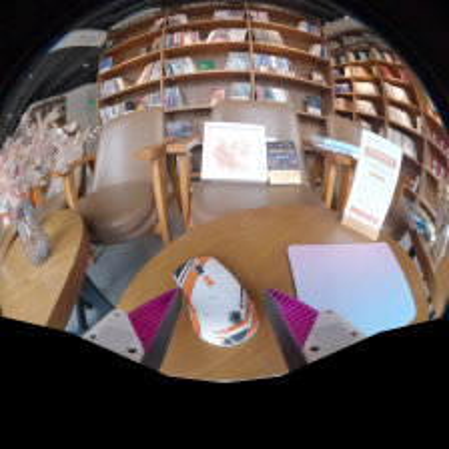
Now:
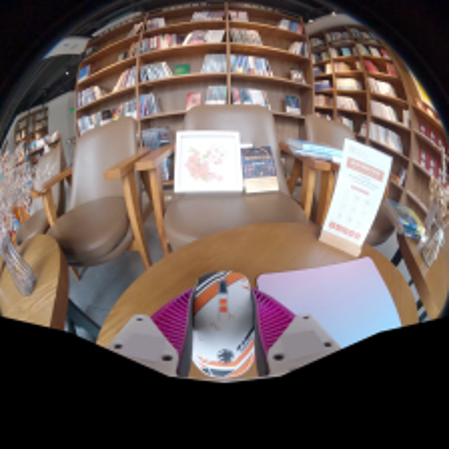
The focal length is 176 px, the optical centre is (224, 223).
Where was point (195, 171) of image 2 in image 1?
[222, 160]
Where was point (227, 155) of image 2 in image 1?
[253, 147]
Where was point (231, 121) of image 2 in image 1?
[257, 115]
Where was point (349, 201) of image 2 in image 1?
[368, 186]
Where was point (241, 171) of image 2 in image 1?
[266, 163]
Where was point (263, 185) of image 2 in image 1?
[287, 177]
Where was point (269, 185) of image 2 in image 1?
[292, 178]
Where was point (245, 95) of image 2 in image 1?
[268, 93]
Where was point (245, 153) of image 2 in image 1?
[270, 146]
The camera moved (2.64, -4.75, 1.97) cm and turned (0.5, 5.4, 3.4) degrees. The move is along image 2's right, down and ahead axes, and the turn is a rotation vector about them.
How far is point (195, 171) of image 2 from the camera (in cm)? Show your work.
Same point in image 1: (222, 160)
Lens distortion: small
Without the rotation = (222, 160) rotated by (-0.5, -5.4, -3.4) degrees = (202, 162)
Shift in y = 162 - 171 = -9 px, too small to triangulate
Depth ≈ 71.0 cm
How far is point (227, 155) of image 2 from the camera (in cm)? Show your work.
Same point in image 1: (253, 147)
Lens distortion: too large to triangulate
Depth ≈ 71.8 cm
